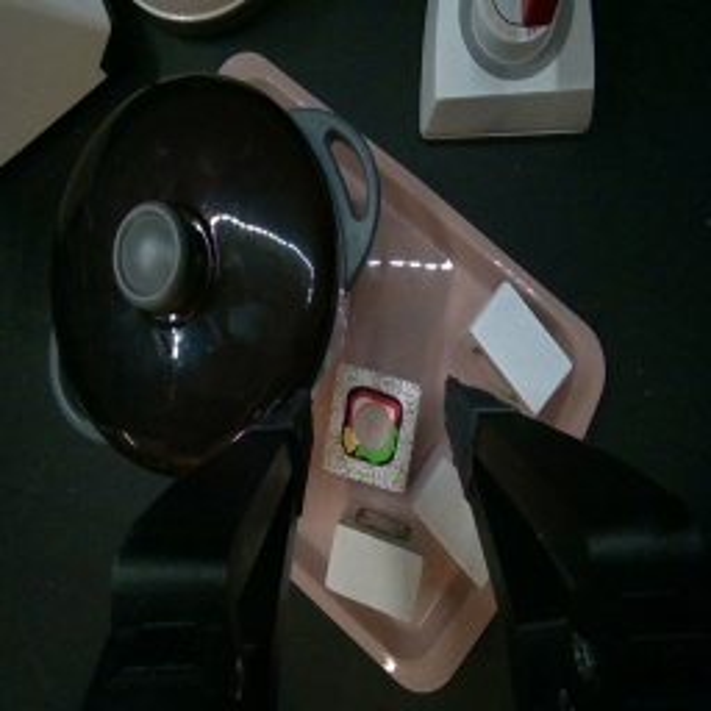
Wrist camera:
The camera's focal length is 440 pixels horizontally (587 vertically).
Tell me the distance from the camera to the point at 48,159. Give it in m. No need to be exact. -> 0.30 m.
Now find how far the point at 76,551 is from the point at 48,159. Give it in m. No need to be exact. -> 0.20 m.
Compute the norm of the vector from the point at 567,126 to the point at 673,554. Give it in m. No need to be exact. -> 0.23 m.
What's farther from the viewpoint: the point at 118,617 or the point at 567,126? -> The point at 567,126.
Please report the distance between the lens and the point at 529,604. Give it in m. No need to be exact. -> 0.10 m.
